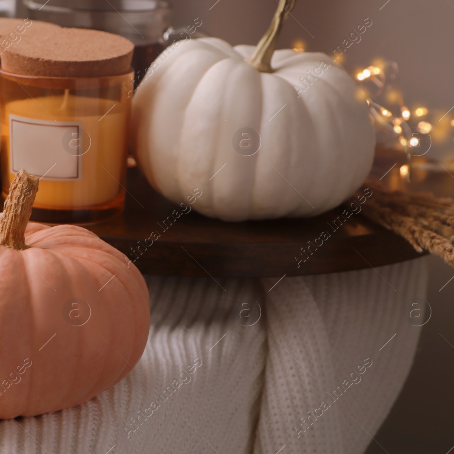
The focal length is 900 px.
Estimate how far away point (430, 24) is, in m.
0.80
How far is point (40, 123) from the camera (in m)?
0.54
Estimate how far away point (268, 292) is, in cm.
57.0
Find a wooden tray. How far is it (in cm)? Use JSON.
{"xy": [232, 238], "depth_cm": 54.6}
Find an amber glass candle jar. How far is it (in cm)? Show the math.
Position in the image: (68, 122)
Opposite edges: (63, 28), (72, 222)
Apparent size = sqrt((72 - 63)^2 + (222 - 28)^2) = 194 px
Actual size ≈ 11.7 cm
Depth = focal length * actual size / apparent size = 900 * 11.7 / 194 = 54.3 cm
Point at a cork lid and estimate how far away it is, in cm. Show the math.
Position in the image: (69, 54)
Opposite edges: (1, 55), (132, 52)
Apparent size = sqrt((132 - 1)^2 + (55 - 52)^2) = 131 px
Actual size ≈ 7.8 cm
Depth = focal length * actual size / apparent size = 900 * 7.8 / 131 = 53.6 cm
